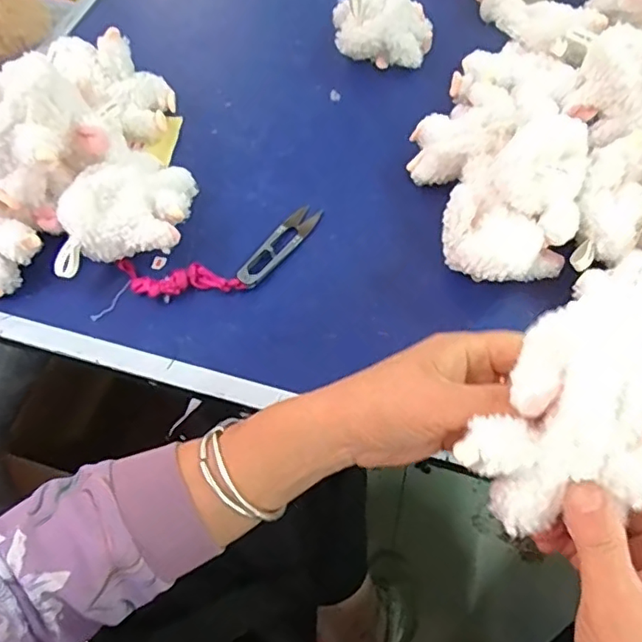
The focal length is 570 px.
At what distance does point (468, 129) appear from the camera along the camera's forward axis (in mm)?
492

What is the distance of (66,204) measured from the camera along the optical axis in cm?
44.3

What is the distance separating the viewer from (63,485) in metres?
0.342

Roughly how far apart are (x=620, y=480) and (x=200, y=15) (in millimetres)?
642

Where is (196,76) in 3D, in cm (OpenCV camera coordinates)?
(-13.2, -26.0, 60.8)

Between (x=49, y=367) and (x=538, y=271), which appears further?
(x=49, y=367)

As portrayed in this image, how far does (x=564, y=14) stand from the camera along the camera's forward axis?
1.874ft

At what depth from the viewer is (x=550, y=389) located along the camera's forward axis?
0.269 metres

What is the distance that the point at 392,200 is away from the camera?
20.34 inches

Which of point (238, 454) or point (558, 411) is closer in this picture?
point (558, 411)

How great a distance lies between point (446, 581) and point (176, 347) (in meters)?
0.614

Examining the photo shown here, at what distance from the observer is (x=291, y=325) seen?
1.472 feet

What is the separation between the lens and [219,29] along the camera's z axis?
25.63 inches

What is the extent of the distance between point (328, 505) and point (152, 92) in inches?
17.77

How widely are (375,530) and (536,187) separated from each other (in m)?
0.626

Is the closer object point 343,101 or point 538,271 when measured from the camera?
point 538,271

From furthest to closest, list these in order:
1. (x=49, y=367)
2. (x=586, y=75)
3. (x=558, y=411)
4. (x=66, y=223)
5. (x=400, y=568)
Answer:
(x=400, y=568), (x=49, y=367), (x=586, y=75), (x=66, y=223), (x=558, y=411)

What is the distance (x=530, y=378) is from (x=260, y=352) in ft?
0.717

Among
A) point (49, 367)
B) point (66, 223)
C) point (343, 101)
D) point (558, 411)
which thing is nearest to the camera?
point (558, 411)

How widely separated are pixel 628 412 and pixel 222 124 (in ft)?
1.500

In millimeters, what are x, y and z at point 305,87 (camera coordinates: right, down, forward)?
(-17, -245, 600)

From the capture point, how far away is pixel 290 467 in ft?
1.078

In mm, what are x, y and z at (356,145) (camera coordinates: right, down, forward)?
(34, -170, 553)
